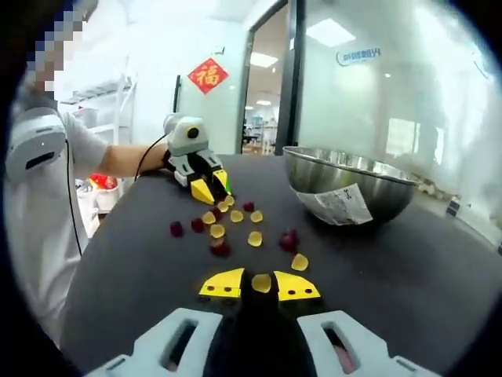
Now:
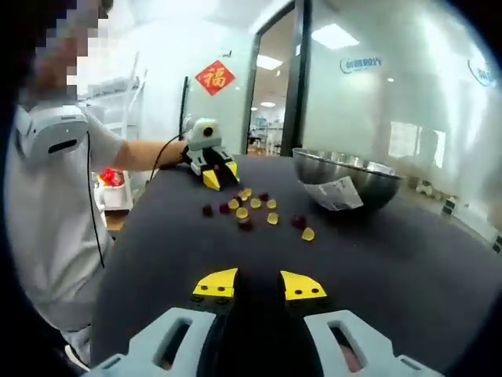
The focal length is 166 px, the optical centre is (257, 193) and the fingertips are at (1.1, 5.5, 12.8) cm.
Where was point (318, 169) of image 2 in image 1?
[313, 172]
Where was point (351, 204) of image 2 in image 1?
[357, 219]
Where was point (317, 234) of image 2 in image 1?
[311, 259]
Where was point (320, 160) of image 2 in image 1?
[316, 162]
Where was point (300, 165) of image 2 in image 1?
[292, 167]
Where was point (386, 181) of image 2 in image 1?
[399, 188]
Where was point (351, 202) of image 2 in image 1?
[358, 216]
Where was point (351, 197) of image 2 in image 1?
[358, 211]
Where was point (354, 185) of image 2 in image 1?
[362, 196]
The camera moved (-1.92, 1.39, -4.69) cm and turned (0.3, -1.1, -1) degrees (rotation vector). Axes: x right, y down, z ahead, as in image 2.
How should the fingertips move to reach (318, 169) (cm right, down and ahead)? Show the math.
Match in image 1: (313, 172)
Lens distortion: small
With the camera's turn undone = (313, 172) rotated by (-0.3, 1.1, 1) degrees = (317, 174)
Shift in y = 174 - 169 = 5 px, too small to triangulate
Depth: about 20.7 cm
Right of the camera: about 8.0 cm
Down from the camera: about -3.1 cm
From the fingertips = (right, down, depth) - fingertips = (8.0, -3.1, 20.7) - (1.1, 5.5, 12.8) = (6.9, -8.6, 7.9) cm
Between the fingers? no
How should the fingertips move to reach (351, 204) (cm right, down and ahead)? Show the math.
Match in image 1: (357, 219)
Lens distortion: too large to triangulate
Depth: about 19.1 cm
Right of the camera: about 12.1 cm
Down from the camera: about 1.5 cm
From the fingertips = (right, down, depth) - fingertips = (12.1, 1.5, 19.1) - (1.1, 5.5, 12.8) = (11.0, -4.0, 6.3) cm
Between the fingers? no
